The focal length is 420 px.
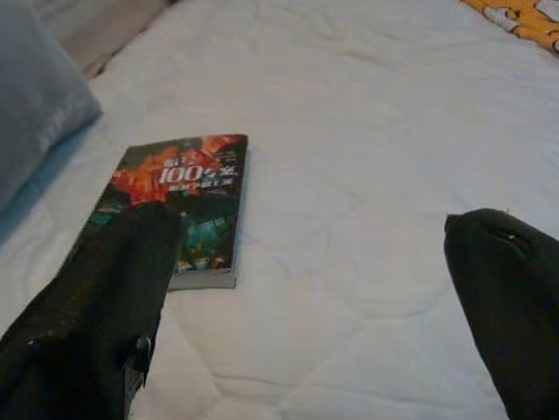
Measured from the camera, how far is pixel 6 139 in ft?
1.306

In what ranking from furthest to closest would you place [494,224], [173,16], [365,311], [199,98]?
[173,16], [199,98], [365,311], [494,224]

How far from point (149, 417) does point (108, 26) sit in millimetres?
802

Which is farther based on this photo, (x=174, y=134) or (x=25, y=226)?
(x=174, y=134)

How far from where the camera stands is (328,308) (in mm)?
316

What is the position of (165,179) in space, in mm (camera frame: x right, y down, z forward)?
(-117, -31, 434)

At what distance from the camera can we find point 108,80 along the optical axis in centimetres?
71.4

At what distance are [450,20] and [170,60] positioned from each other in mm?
540

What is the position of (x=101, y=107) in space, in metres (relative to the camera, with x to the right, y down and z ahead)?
(-0.265, -0.153, 0.627)

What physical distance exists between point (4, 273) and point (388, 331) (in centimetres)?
31.9

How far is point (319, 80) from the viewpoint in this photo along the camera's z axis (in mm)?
639

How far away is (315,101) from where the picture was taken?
0.584m

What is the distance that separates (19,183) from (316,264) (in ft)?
1.005

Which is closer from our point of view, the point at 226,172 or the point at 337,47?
the point at 226,172

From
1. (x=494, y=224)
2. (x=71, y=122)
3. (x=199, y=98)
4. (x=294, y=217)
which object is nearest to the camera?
(x=494, y=224)

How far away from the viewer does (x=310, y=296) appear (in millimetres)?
325

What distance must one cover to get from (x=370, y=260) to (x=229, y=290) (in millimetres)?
115

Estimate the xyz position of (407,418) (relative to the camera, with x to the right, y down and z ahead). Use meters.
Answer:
(0.081, 0.131, 0.272)

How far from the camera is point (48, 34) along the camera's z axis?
0.493 metres

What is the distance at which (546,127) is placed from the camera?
1.586 feet

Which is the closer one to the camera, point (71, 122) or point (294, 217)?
point (294, 217)

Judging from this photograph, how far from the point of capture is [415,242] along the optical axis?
0.361m

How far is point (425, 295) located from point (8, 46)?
452mm
